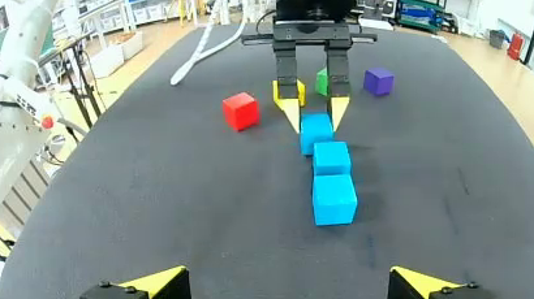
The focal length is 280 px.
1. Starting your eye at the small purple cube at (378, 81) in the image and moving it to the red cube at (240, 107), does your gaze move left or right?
left
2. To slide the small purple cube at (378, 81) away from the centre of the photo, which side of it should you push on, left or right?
left
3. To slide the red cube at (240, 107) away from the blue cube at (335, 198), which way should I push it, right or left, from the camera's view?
left
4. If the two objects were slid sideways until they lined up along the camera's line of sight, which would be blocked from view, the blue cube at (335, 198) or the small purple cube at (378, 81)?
the small purple cube
